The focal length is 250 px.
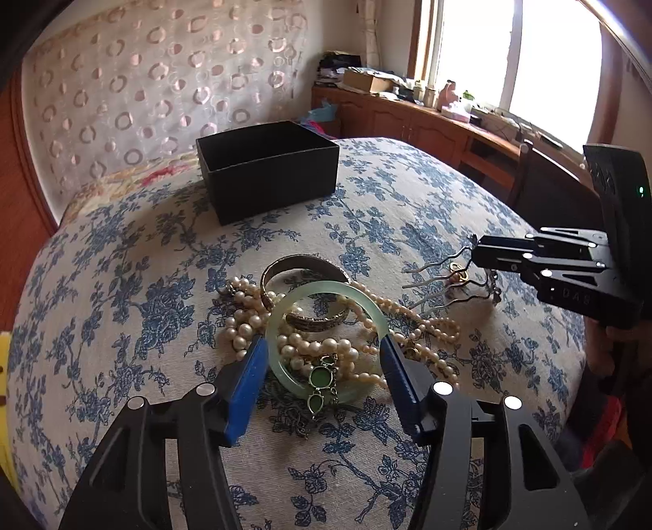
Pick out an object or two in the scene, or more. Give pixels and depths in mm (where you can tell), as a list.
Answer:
- floral bedspread (408, 196): 276 mm
- comb (430, 282): 187 mm
- green-stoned pendant (318, 383): 118 mm
- pale green jade bangle (326, 338)
- silver cuff bracelet (306, 285)

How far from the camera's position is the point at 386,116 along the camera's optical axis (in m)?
1.344

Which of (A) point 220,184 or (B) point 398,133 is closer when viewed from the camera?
(A) point 220,184

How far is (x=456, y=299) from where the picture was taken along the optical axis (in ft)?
0.578

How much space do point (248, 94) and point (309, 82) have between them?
0.570 m

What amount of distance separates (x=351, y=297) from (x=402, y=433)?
8.6 cm

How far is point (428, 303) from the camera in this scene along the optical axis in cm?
17.3

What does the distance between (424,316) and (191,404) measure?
5.96 inches

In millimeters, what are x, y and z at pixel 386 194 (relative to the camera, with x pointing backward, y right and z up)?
(-273, 70, 96)

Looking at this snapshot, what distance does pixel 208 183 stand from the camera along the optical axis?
0.204 m

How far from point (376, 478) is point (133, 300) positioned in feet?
0.672

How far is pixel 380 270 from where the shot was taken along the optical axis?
19.2 centimetres

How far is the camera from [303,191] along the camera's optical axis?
239 millimetres

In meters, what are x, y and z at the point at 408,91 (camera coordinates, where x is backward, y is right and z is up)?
(-1.370, 0.602, 1.347)

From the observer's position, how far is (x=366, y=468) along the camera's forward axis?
0.325 ft

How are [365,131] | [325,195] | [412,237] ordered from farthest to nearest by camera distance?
[365,131], [325,195], [412,237]

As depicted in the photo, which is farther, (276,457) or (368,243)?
(368,243)

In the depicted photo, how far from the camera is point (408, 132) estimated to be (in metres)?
1.269
